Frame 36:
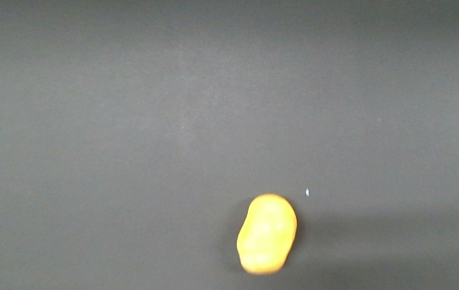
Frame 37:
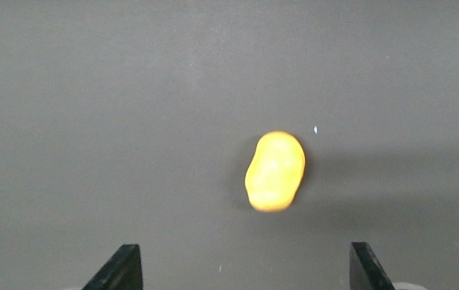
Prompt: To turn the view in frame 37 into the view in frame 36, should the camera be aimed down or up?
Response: up

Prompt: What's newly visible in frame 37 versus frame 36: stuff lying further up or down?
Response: down

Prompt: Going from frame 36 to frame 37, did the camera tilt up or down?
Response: down

